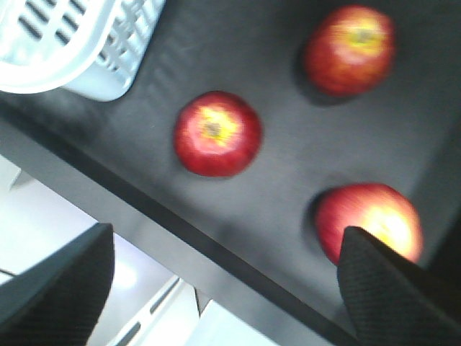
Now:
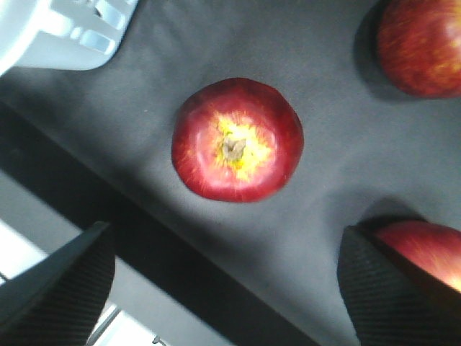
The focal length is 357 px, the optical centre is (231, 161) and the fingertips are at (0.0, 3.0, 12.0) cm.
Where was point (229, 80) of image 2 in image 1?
[208, 91]
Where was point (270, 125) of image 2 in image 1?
[236, 110]
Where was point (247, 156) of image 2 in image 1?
[223, 131]
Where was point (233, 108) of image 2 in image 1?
[212, 102]
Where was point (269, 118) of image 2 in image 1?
[235, 106]
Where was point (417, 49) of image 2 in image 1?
[320, 60]
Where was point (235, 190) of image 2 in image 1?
[218, 155]
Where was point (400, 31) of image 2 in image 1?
[310, 53]
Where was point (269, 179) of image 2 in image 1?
[239, 145]
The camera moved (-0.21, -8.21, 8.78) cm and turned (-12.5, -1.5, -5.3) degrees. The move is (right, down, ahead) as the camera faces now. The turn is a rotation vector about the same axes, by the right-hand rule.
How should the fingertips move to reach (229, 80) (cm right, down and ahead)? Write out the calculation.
In image 1: (208, 91)
Lens distortion: small
With the camera's turn undone = (208, 91) rotated by (12.5, 1.5, 5.3) degrees = (227, 4)
Disparity in y = 4 - 80 = -76 px
Pixels from centre = 4 - 161 = -157 px
Depth = (focal length × move down - pixels from centre × move ahead) / disparity = (357 × (-8.21) - (-157) × 8.78) / (-76) = (-2930.97 - (-1378.46)) / (-76) = -1552.51 / (-76) = 20.4 cm
Right of the camera = (x - centre x) × depth / focal length = (229 - 231) × 20.4 / 357 = -0.1 cm
Down from the camera = (y - centre y) × depth / focal length = (80 - 161) × 20.4 / 357 = -4.6 cm
Offset = (right, down, depth) - fingertips = (-0.1, -4.6, 20.4) - (0.0, 3.0, 12.0) = (-0.1, -7.6, 8.4) cm
Between the fingers? no
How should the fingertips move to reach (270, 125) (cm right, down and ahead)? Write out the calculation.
In image 1: (236, 110)
Lens distortion: small
With the camera's turn undone = (236, 110) rotated by (12.5, 1.5, 5.3) degrees = (255, 28)
Disparity in y = 28 - 125 = -97 px
Pixels from centre = 28 - 161 = -133 px
Depth = (focal length × move down - pixels from centre × move ahead) / disparity = (357 × (-8.21) - (-133) × 8.78) / (-97) = (-2930.97 - (-1167.74)) / (-97) = -1763.23 / (-97) = 18.2 cm
Right of the camera = (x - centre x) × depth / focal length = (270 - 231) × 18.2 / 357 = 2.0 cm
Down from the camera = (y - centre y) × depth / focal length = (125 - 161) × 18.2 / 357 = -1.8 cm
Offset = (right, down, depth) - fingertips = (2.0, -1.8, 18.2) - (0.0, 3.0, 12.0) = (2.0, -4.8, 6.2) cm
Between the fingers? no
